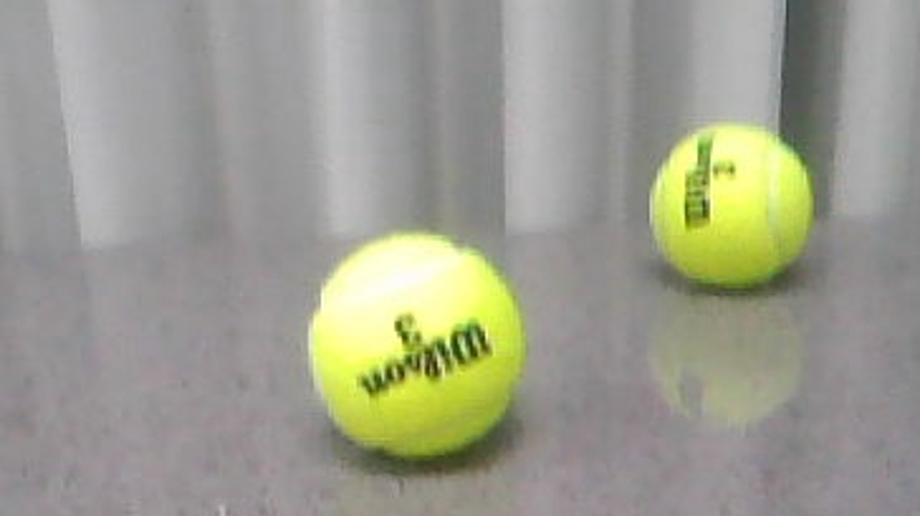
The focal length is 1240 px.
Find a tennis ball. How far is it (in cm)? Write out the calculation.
Pixel: (413, 327)
Endpoints: (381, 449), (451, 240)
Span in pixels = √((451 - 381)² + (449 - 240)²) = 220 px
Actual span ≈ 6.9 cm
Distance = focal length × actual span / span in pixels = 1240 × 6.9 / 220 = 38.9 cm
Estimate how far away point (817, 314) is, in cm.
51.7
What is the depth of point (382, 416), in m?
0.375
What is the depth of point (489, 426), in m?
0.392
